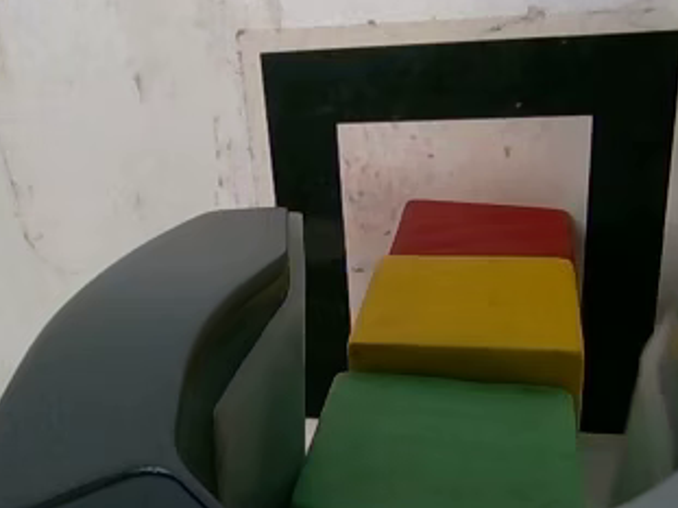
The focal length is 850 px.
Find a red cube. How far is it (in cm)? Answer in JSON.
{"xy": [437, 227], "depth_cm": 20.2}
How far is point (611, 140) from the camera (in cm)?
19.9
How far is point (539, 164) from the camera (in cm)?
20.6
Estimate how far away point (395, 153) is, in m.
0.214
